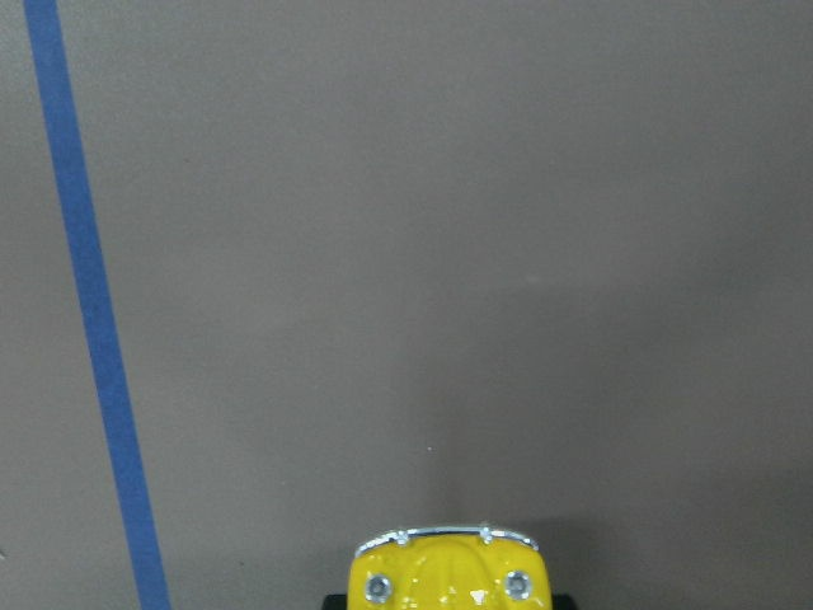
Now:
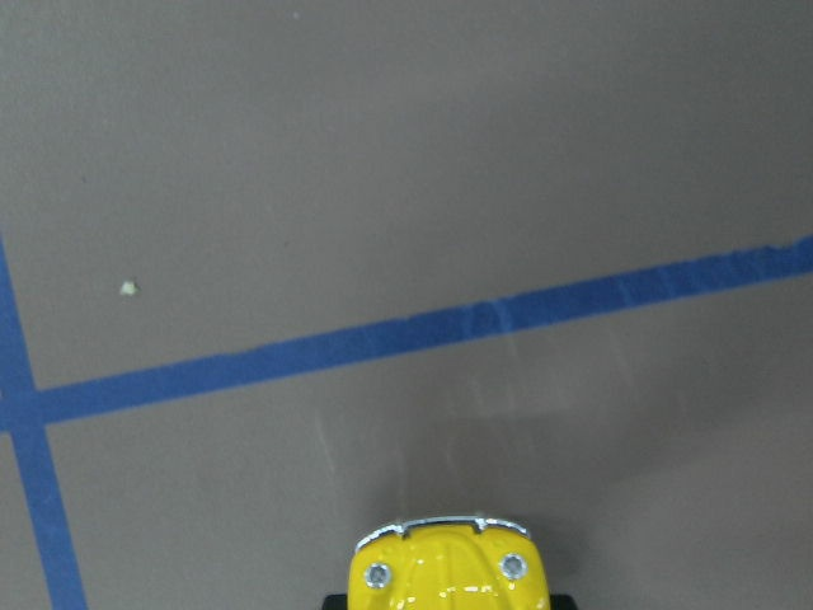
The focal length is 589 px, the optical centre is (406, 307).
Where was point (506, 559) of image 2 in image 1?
moved
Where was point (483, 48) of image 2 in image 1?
[591, 476]
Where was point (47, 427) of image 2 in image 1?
out of view
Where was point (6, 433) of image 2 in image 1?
out of view
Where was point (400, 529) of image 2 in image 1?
moved
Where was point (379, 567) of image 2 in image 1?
moved
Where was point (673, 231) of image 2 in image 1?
out of view
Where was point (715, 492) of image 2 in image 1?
out of view
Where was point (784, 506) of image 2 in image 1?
out of view
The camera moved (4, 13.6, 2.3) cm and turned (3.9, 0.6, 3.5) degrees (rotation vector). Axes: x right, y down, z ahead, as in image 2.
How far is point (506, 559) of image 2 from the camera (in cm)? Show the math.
Match in image 1: it moved, so can't triangulate
Depth ≈ 13.3 cm
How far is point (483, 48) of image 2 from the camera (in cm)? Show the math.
Match in image 1: (591, 476)
Lens distortion: small
Without the rotation = (591, 476) rotated by (-3.9, -0.6, -3.5) degrees = (600, 508)
Disparity in y = 508 − 48 = 460 px
Pixels from centre = 508 − 307 = 201 px
Depth = (focal length × move down − pixels from centre × move ahead) ÷ disparity = (589 × 13.6 − 201 × 2.3) ÷ 460 = (8010.4 − 462.3) ÷ 460 = 7548.1 ÷ 460 = 16.4 cm
